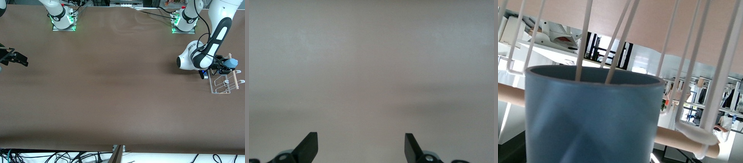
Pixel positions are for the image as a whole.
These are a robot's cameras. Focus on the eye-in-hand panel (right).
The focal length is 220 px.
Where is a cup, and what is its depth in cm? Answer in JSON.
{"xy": [591, 140], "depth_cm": 10.6}
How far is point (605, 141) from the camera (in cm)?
10.7
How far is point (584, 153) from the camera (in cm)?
10.7
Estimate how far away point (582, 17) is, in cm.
49.8
